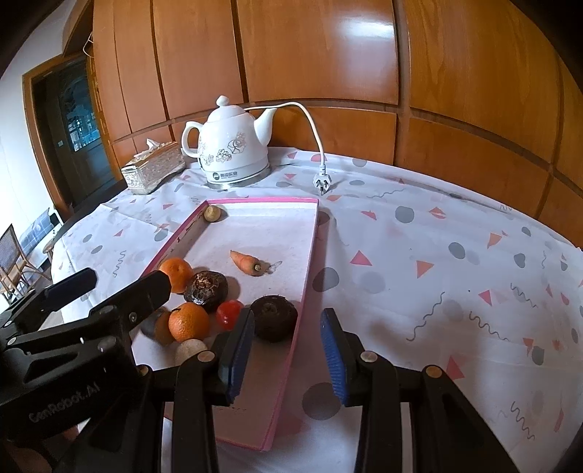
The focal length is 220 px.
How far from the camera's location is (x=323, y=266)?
0.790 ft

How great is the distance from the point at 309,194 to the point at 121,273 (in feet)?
1.065

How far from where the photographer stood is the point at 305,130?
0.471m

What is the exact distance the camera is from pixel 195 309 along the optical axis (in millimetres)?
181

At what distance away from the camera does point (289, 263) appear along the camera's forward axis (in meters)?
0.258

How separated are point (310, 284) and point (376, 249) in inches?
4.33

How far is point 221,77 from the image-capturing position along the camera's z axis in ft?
1.498

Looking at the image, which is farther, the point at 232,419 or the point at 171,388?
the point at 232,419

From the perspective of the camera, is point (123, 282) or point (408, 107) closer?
point (123, 282)

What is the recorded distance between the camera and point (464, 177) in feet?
1.115

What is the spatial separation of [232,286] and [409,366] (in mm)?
197

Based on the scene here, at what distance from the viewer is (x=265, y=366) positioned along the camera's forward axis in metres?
0.170

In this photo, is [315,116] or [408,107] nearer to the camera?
[408,107]

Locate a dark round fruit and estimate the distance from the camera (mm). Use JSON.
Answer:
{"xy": [273, 317], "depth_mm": 179}

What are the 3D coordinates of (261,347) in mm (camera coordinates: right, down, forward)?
(-21, 81, 183)

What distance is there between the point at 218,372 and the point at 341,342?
0.168 feet

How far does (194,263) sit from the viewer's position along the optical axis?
0.275 m

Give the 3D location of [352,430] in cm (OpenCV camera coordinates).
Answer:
(5.0, 13.2, 12.3)
